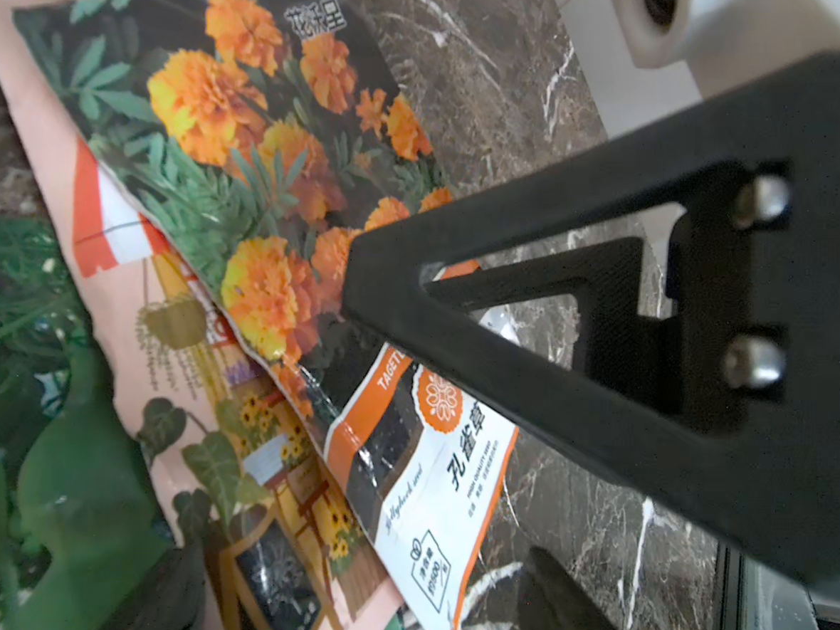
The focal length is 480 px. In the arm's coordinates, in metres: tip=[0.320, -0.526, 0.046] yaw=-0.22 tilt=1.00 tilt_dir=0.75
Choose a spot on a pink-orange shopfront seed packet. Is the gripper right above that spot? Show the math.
Pink-orange shopfront seed packet: pixel (301, 592)
Spot straight below the gripper: (287, 557)
Gap right in the image: about 0.004 m
Gap up in the image: about -0.007 m
Image right, in the arm's axes = (cos(yaw), sin(yaw)) = (cos(-0.22), sin(-0.22)) = (0.976, -0.218)
Image up, in the arm's axes = (-sin(yaw), cos(yaw)) = (0.218, 0.976)
Move = gap right * image right + gap up * image up = 0.004 * (0.976, -0.218) + (-0.007) * (0.218, 0.976) = (0.002, -0.008) m
Goal = tip + move = (0.320, -0.526) + (0.002, -0.008) = (0.322, -0.534) m
Distance to move = sqrt(0.002^2 + (-0.008)^2) = 0.008 m
Lined up (within 0.02 m)? 0.008 < 0.02, so yes
